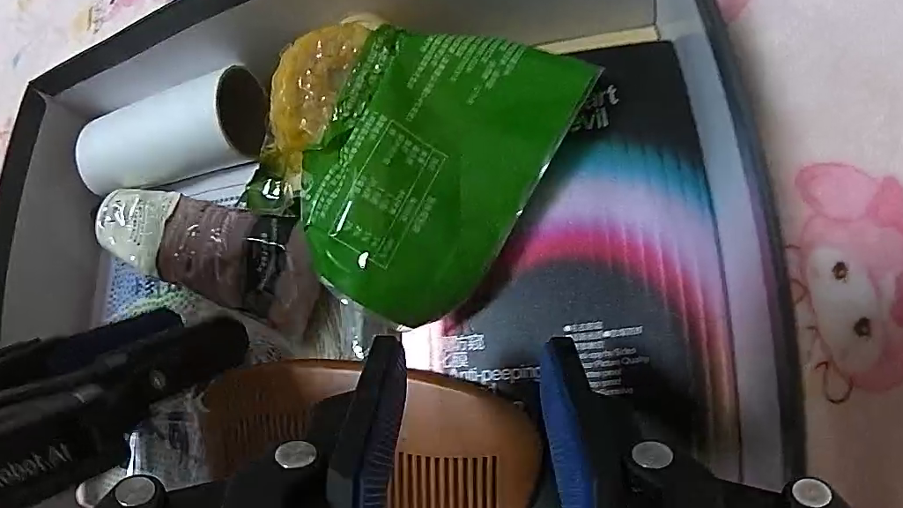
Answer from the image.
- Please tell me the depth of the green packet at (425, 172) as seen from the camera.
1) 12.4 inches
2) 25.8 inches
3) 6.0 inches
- 3)
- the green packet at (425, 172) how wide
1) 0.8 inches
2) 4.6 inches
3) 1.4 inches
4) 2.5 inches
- 4)
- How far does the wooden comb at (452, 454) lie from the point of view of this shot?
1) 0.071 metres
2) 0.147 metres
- 2)
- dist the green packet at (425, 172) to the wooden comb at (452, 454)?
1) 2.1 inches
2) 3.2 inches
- 2)
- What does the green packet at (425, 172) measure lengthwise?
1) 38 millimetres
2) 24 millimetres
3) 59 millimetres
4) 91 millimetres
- 4)
